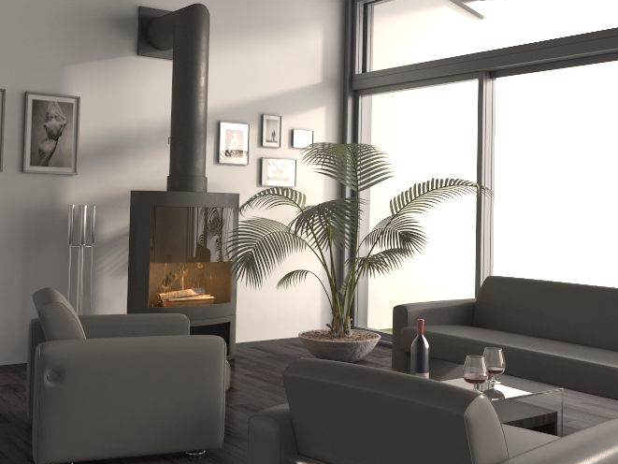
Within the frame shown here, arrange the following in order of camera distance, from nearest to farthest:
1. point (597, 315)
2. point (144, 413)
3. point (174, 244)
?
point (144, 413), point (597, 315), point (174, 244)

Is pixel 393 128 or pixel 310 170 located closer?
pixel 310 170

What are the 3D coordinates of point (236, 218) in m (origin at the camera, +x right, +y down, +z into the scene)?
(-0.55, -0.10, 6.24)

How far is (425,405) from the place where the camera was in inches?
82.8

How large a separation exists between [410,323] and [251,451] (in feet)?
9.36

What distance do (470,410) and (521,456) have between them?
209 mm

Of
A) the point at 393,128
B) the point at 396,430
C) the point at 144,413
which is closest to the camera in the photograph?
the point at 396,430

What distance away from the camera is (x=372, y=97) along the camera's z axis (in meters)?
7.76

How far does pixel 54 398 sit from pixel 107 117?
3.10 metres

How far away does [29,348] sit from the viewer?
4.37m

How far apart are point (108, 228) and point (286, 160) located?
1699 mm

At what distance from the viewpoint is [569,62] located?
5688 millimetres

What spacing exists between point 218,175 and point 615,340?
11.3ft

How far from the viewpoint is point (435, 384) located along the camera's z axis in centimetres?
215

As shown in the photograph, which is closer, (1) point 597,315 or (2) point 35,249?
(1) point 597,315

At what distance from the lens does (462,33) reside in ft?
27.7

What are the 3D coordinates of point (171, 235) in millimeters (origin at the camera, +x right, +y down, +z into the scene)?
(-962, 20, 5847)

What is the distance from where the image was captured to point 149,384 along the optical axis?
377 cm

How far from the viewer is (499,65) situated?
605 centimetres

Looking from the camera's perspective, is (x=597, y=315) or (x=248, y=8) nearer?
(x=597, y=315)

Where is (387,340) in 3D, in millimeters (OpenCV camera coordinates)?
(675, 921, 7176)

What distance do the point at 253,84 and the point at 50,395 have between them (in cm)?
394

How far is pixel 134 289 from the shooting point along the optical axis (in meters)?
5.84
